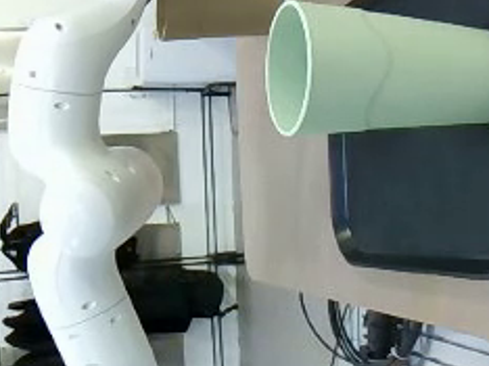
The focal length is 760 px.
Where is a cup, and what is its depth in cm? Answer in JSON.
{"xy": [345, 70], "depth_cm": 44.0}
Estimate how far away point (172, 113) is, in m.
4.25
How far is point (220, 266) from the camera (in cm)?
435.6
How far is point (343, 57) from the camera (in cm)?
43.8
